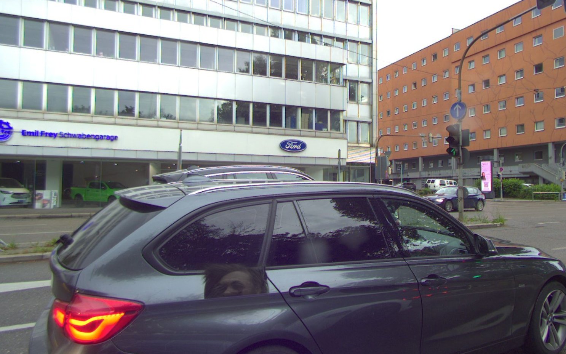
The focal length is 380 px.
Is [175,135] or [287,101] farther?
[287,101]

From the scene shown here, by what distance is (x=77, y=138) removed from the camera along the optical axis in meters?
22.0

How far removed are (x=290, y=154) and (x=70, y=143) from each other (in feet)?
45.9

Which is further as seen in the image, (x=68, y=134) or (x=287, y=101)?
(x=287, y=101)

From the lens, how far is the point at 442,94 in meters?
69.6

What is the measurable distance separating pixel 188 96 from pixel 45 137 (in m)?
9.63

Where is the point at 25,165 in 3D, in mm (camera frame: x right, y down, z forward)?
(-23153, -986, 33698)

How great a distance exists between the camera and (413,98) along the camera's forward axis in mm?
76387

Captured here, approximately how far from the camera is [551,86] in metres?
51.3

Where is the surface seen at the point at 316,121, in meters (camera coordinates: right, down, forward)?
(2.55, -4.07, 28.60)

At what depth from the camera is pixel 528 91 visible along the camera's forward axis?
5415cm

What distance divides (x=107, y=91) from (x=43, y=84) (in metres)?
4.30

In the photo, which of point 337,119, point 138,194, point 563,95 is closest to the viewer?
point 138,194

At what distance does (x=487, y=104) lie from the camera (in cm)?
6028

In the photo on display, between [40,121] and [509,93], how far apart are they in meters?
60.6

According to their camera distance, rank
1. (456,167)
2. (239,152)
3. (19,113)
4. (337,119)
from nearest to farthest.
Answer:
1. (19,113)
2. (239,152)
3. (337,119)
4. (456,167)

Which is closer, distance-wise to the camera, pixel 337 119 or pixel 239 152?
pixel 239 152

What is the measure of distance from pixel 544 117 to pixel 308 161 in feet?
140

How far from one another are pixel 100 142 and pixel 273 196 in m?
23.2

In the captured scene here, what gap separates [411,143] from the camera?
7774 cm

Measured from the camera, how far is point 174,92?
24.4 meters

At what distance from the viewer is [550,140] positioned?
51.7 meters

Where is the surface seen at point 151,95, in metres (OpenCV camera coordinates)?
(-9.09, -5.36, 25.75)
